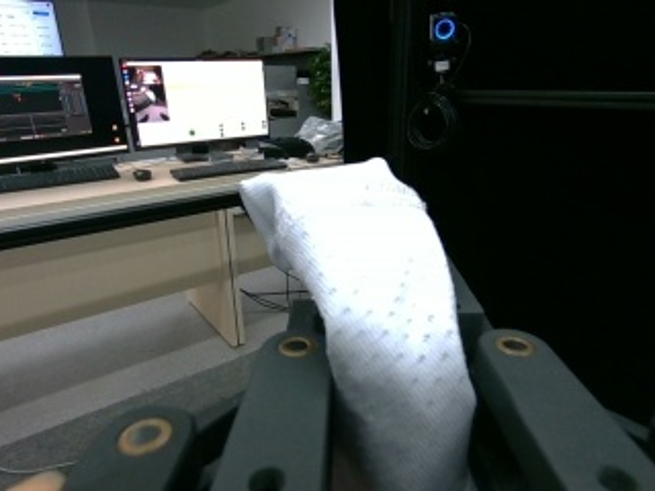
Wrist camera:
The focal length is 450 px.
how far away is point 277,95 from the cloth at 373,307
About 5.76 metres
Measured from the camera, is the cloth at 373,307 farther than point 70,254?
No
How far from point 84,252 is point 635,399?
About 1.69 metres
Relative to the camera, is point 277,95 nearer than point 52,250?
No
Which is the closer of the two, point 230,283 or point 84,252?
Point 84,252
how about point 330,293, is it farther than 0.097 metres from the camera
No
